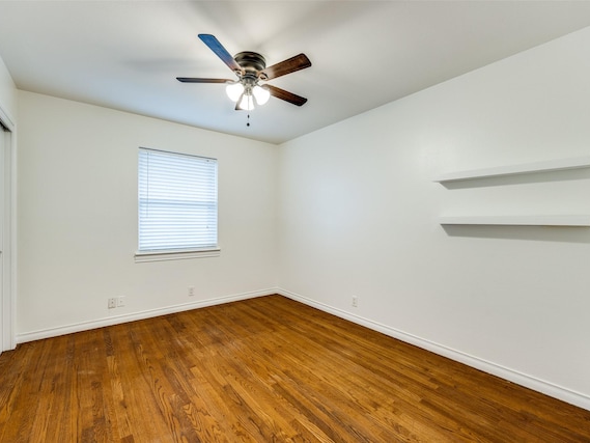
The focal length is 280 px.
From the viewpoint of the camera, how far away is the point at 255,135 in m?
4.17

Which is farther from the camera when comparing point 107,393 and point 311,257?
point 311,257

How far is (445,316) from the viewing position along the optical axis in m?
2.61

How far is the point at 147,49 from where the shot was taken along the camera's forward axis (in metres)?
2.05

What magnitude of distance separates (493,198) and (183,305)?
3.67m

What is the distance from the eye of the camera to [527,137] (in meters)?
2.17

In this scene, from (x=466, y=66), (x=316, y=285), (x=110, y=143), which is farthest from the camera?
(x=316, y=285)

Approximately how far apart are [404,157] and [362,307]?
1.77 metres

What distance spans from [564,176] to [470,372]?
1.65 m

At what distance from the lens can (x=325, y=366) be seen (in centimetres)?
239

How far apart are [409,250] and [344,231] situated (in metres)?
0.87

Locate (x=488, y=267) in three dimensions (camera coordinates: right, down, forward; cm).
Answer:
(160, 38, 236)

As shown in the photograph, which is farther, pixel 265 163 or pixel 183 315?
pixel 265 163

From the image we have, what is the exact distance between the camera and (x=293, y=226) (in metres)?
4.35

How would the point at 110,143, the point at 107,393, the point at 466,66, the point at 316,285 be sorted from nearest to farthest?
the point at 107,393 → the point at 466,66 → the point at 110,143 → the point at 316,285

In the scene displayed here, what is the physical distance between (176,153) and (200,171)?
1.33 ft

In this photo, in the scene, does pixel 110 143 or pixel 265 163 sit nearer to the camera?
pixel 110 143

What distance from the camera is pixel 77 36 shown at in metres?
1.90

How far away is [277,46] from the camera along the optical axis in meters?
2.04

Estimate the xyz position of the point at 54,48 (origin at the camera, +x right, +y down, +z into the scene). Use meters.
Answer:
(-1.81, -1.30, 2.03)

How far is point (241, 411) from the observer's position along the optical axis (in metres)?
1.81

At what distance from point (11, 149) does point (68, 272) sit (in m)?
1.30

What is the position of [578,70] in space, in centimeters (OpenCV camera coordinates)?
(192, -103, 196)
